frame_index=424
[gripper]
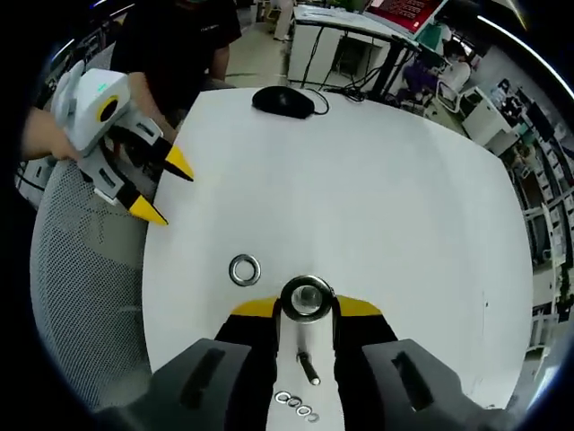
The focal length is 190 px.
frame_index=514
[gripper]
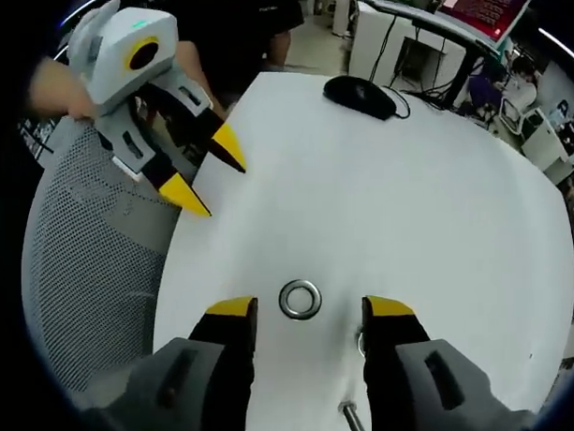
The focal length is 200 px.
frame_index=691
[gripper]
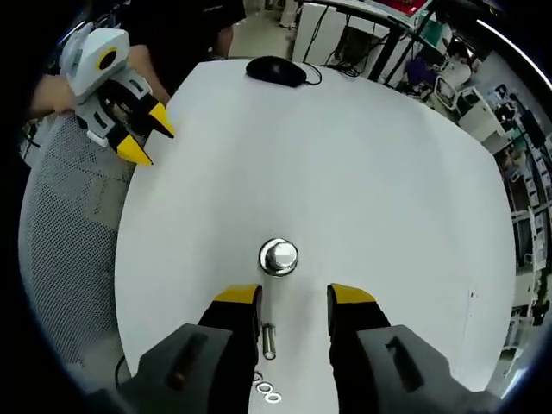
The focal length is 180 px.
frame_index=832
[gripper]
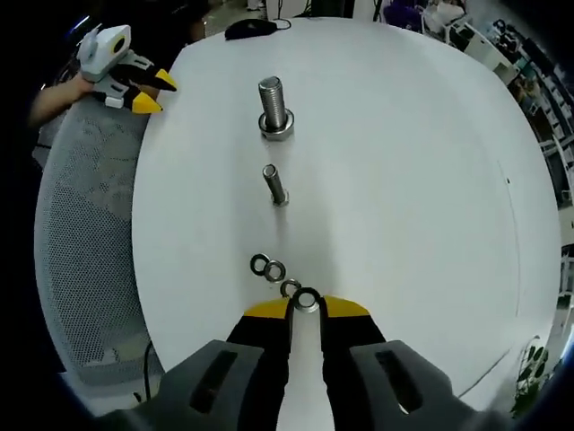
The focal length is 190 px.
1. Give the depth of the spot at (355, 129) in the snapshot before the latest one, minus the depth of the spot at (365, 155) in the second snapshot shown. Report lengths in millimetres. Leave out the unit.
39
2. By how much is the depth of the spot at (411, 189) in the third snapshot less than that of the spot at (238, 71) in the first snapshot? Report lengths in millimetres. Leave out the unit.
1492
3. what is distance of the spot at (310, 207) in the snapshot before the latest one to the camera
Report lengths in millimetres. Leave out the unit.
200
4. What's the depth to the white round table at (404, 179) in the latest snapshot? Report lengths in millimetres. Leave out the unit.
176
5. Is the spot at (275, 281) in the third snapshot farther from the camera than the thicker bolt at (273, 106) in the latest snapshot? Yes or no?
Yes
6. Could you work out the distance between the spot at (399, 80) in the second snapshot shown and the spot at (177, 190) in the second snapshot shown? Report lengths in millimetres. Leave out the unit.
2477
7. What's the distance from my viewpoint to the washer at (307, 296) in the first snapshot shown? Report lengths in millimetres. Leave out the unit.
128
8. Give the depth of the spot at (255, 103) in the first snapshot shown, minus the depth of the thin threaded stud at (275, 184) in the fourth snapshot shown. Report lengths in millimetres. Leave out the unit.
165
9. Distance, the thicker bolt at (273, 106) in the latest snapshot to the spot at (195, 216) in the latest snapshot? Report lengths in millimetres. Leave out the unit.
131
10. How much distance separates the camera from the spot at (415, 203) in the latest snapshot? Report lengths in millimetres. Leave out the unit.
171
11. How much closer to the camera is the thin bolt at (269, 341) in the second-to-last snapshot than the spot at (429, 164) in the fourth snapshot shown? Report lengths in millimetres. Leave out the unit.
65
